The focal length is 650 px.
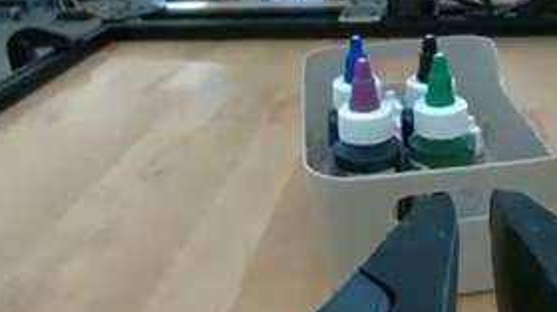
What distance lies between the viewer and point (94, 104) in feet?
2.18

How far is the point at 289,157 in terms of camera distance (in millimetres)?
513

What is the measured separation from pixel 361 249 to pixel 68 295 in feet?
0.58

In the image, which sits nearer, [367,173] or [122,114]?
[367,173]

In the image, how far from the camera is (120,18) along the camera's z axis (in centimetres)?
87.1

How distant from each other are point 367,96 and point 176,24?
1.836 feet

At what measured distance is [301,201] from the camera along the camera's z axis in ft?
1.49

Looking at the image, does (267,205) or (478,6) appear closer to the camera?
(267,205)

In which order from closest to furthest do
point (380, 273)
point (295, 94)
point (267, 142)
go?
point (380, 273) → point (267, 142) → point (295, 94)

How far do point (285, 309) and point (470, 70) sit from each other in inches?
8.61

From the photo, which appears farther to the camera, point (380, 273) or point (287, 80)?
point (287, 80)

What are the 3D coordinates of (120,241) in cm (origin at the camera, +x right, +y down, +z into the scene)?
(-9.7, 5.3, 44.2)

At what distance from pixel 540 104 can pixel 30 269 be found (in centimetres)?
40.9

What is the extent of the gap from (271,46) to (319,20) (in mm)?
67

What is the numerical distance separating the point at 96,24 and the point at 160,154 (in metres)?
0.37

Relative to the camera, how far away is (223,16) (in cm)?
86.2

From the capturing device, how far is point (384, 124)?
0.33m

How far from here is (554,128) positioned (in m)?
0.50

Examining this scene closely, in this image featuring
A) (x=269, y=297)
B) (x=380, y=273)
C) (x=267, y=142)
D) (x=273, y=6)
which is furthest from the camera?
(x=273, y=6)

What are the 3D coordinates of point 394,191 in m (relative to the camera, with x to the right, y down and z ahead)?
(0.056, 0.017, 0.306)

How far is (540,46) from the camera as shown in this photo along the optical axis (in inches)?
26.77

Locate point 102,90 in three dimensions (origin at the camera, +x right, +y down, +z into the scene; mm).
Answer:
(-174, -69, 698)

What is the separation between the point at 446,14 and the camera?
0.76 metres
